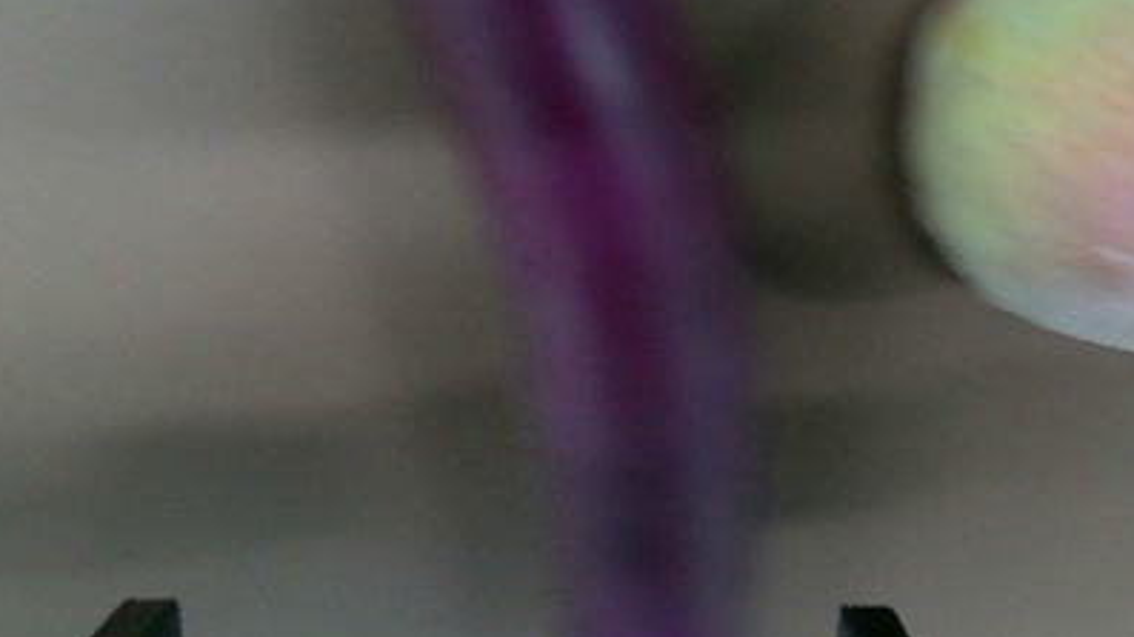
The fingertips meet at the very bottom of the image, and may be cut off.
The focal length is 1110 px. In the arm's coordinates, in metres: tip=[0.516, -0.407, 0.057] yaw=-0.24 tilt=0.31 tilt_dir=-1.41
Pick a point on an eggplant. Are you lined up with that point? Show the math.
Eggplant: pixel (609, 255)
Spot straight below the gripper: (492, 415)
Gap right in the image: about 0.019 m
Gap up in the image: about 0.047 m
Image right, in the arm's axes = (cos(yaw), sin(yaw)) = (cos(-0.24), sin(-0.24)) = (0.971, -0.238)
Image up, in the arm's axes = (-sin(yaw), cos(yaw)) = (0.238, 0.971)
Move = gap right * image right + gap up * image up = 0.019 * (0.971, -0.238) + 0.047 * (0.238, 0.971) = (0.030, 0.041) m
Target = tip + move = (0.516, -0.407) + (0.030, 0.041) = (0.546, -0.366) m
Distance to move = sqrt(0.030^2 + 0.041^2) = 0.051 m
Lined up (within 0.02 m)? 0.051 >= 0.02, so no
